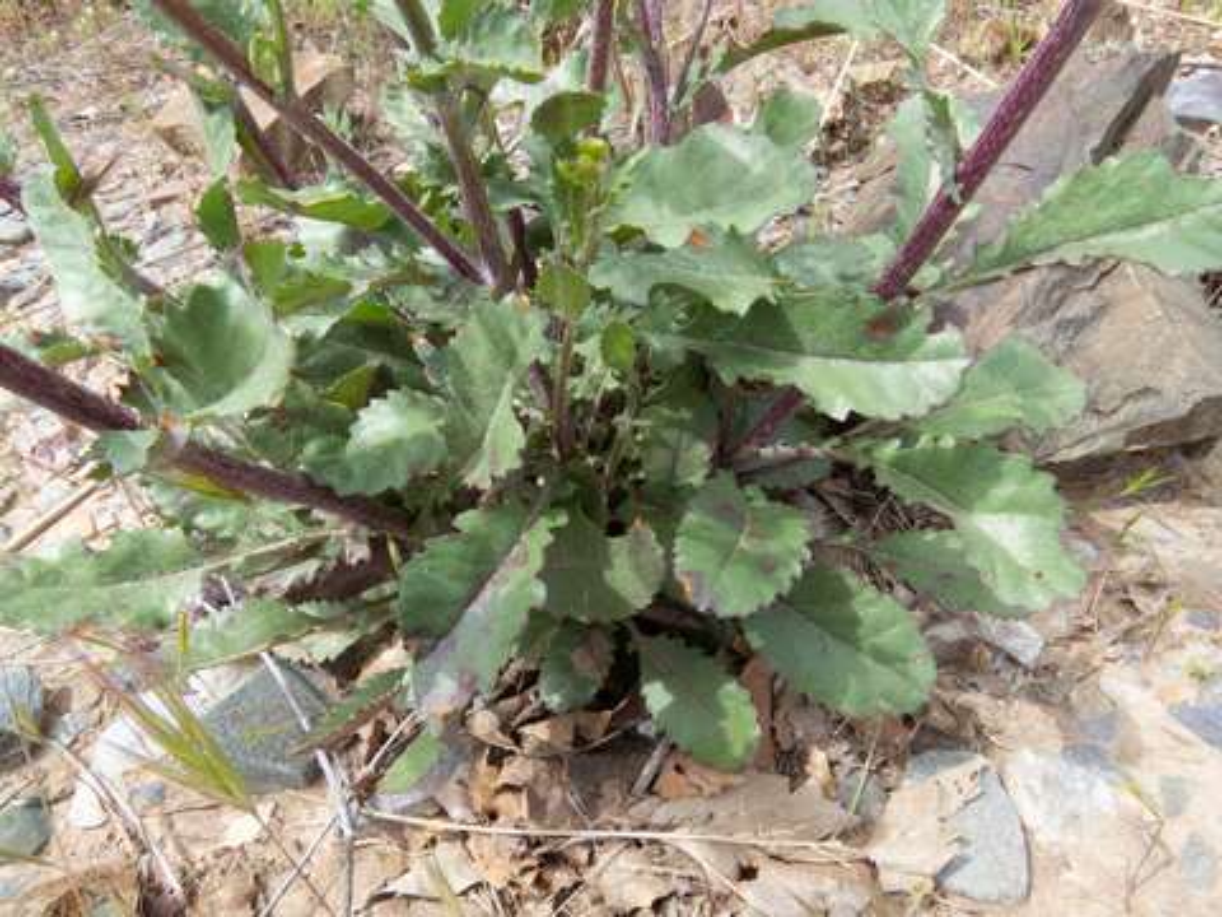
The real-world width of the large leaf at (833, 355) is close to 1.6in.
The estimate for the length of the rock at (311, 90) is 4.8in.
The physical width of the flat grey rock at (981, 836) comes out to 1.3in.
